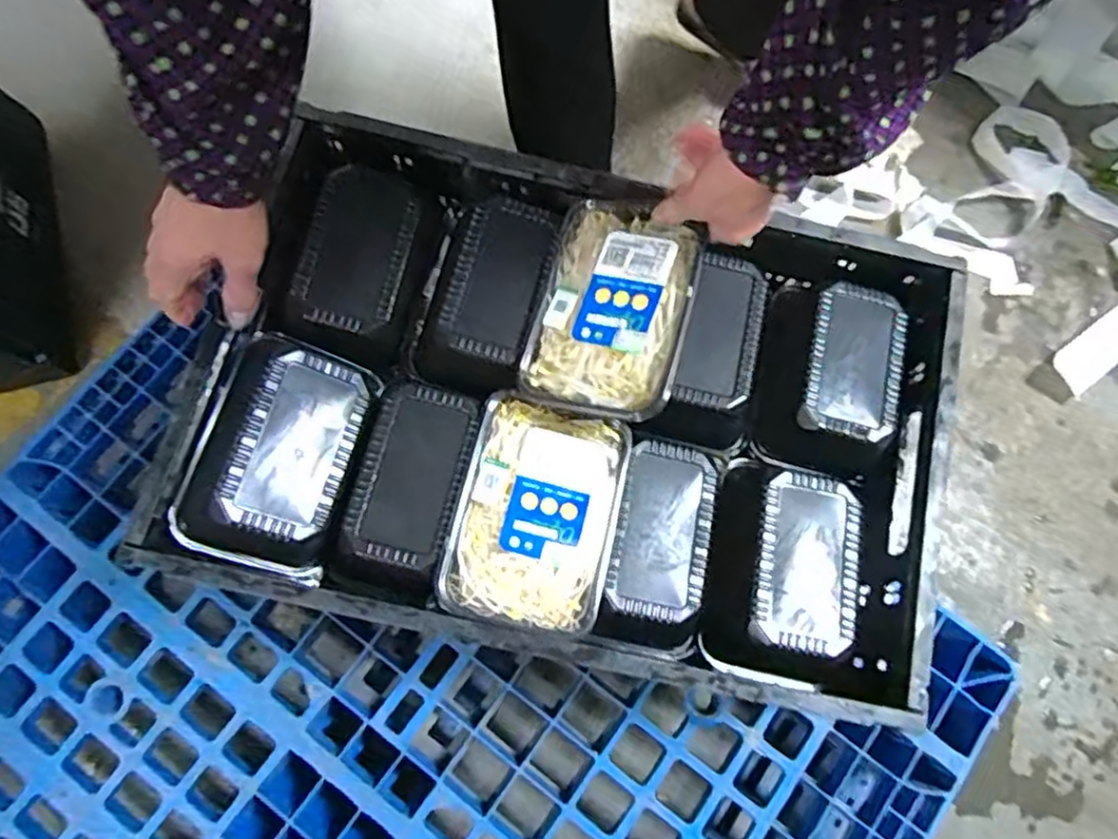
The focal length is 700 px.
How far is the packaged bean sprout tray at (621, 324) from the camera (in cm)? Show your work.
Endpoints: (644, 205), (585, 414)
Physical size ~ 17.5 cm
Size in pixels = sqrt((644 - 585)**2 + (414 - 205)**2) = 217 px
Depth = focal length * physical size / size in pixels = 700 * 17.5 / 217 = 56.5 cm
